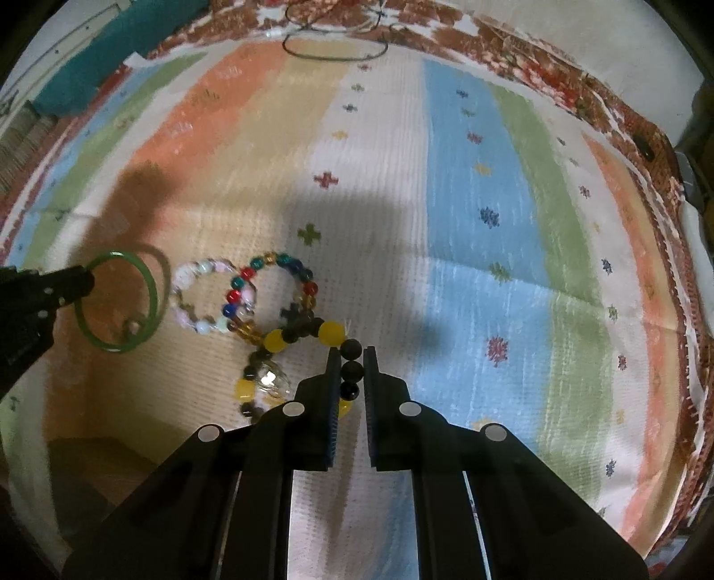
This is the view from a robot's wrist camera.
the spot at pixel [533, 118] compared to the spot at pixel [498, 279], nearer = The spot at pixel [498, 279]
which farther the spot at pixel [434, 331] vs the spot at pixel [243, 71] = The spot at pixel [243, 71]
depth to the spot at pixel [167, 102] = 240 millimeters
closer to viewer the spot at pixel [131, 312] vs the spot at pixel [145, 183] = The spot at pixel [131, 312]
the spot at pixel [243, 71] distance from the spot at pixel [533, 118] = 447 millimeters
